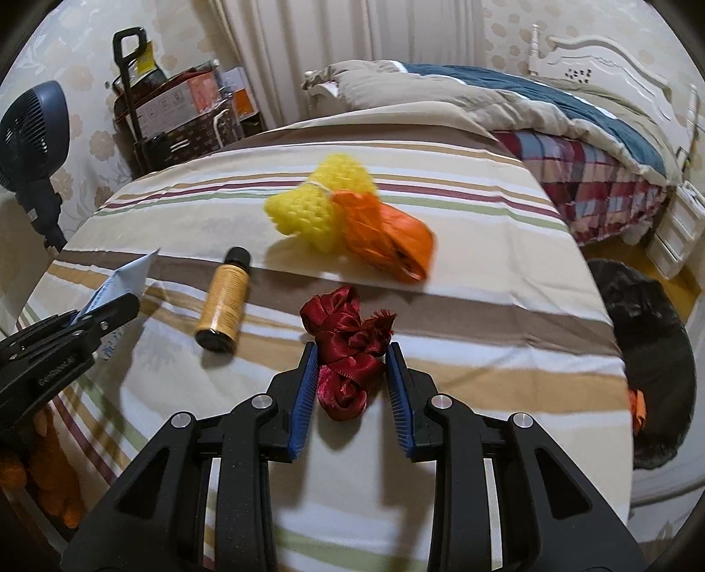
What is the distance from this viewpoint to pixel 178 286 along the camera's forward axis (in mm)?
182

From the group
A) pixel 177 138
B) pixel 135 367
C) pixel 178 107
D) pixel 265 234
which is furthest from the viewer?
pixel 177 138

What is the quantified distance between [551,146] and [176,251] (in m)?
0.677

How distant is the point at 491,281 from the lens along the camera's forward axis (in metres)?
0.154

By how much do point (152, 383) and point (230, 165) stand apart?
1.038 feet

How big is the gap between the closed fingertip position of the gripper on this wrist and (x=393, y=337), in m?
0.023

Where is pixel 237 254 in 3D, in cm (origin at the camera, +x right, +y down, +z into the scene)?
(-7.7, -2.0, 16.9)

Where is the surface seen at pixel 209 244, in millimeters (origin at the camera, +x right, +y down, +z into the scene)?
(-126, -35, 213)

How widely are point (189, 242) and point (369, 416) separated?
219mm

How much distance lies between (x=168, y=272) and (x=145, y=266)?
47 mm

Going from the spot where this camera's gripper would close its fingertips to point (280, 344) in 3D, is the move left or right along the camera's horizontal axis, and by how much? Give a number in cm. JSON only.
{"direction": "left", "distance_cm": 4.1}

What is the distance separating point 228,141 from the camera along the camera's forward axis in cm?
103.8

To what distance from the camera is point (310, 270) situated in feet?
0.579

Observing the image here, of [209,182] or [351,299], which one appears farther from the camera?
[209,182]

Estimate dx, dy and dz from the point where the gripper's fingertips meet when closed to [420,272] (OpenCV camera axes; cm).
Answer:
(3.6, -4.3, 1.9)

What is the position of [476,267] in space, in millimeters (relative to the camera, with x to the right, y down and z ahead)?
(79, -11, 162)

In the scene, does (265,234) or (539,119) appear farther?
(539,119)

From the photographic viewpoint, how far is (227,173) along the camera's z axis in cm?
32.0

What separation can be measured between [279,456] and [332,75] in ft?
3.955

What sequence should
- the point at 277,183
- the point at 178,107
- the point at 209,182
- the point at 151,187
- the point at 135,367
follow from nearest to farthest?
1. the point at 135,367
2. the point at 277,183
3. the point at 209,182
4. the point at 151,187
5. the point at 178,107

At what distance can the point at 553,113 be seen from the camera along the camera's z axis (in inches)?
14.62

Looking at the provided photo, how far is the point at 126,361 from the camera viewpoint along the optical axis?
0.140m

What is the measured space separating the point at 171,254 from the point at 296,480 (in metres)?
0.219

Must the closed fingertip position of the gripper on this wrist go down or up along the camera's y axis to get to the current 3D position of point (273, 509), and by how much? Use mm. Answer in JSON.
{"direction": "down", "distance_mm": 62}

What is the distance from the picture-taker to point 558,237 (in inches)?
6.85

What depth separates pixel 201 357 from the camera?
14.0 centimetres

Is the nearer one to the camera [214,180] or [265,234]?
[265,234]
